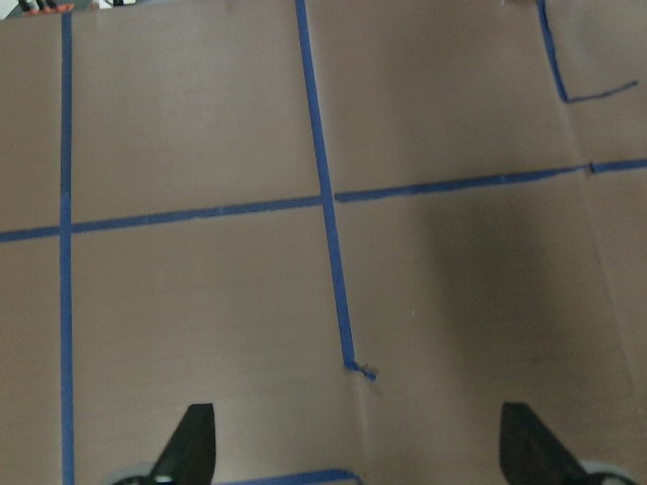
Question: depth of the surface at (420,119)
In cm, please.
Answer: 43.2 cm from the camera.

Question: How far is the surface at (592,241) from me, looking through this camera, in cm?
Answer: The surface at (592,241) sits about 41.5 cm away.

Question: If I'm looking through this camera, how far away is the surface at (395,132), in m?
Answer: Roughly 0.429 m from the viewpoint.

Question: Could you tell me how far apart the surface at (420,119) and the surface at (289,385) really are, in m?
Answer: Estimated: 0.265 m.

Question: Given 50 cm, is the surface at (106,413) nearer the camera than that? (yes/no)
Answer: yes

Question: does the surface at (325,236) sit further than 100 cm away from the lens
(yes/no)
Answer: no

